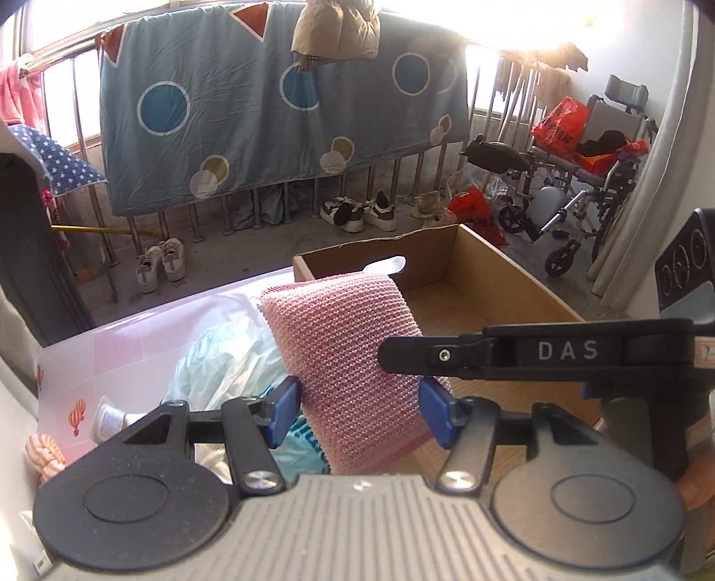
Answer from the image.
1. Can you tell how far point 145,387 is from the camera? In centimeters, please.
Approximately 38.8 cm.
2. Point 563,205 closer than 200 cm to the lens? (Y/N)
Y.
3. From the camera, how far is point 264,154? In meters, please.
It's 1.262 m away.
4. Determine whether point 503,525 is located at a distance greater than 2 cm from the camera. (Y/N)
Y.
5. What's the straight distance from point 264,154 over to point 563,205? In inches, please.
Roughly 49.7 in in a straight line.
